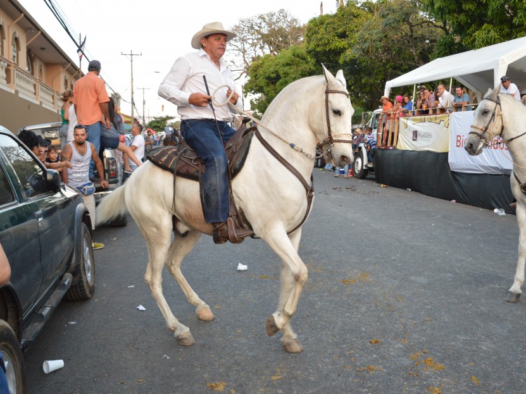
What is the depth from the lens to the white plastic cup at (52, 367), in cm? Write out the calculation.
Edges: (42, 368), (64, 362)
Actual size across the line of sight ≈ 16.7 cm
Size in pixels = √((64 − 42)² + (368 − 362)²) = 23 px
Focal length ≈ 480 px
Distance = focal length × actual size ÷ size in pixels = 480 × 16.7 ÷ 23 = 348.5 cm
